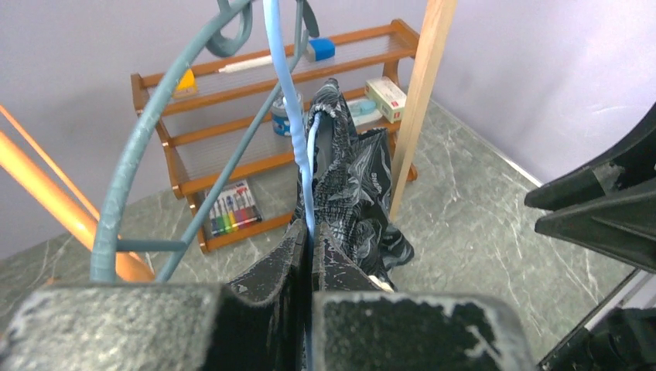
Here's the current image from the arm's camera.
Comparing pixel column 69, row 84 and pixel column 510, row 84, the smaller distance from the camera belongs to pixel column 69, row 84.
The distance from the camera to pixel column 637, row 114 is 0.611 metres.
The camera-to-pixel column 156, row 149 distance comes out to 0.693 metres.
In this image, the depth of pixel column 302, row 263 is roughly 0.098 metres.
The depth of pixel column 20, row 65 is 0.487 metres.
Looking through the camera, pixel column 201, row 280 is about 0.639 metres away.
